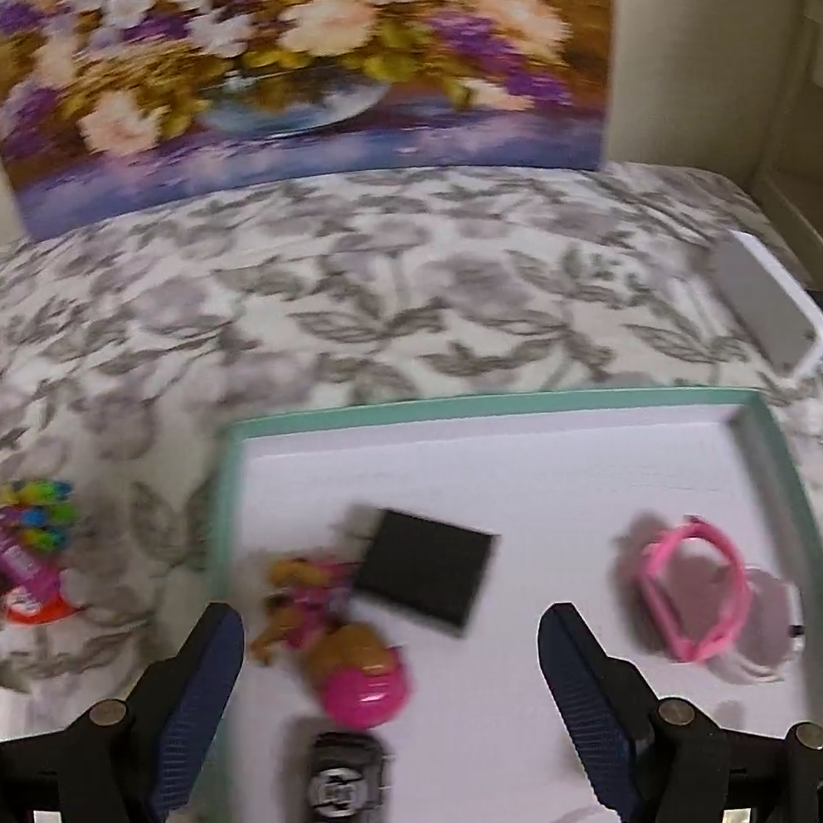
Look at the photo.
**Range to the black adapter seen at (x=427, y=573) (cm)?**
19.5 centimetres

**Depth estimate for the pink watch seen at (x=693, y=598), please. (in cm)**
20.7 centimetres

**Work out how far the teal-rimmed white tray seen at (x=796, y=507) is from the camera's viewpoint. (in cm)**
20.3 centimetres

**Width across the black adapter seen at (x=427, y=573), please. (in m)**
0.048 metres

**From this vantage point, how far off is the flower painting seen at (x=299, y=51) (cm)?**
29.6 centimetres

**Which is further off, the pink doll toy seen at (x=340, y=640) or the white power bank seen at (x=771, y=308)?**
The white power bank

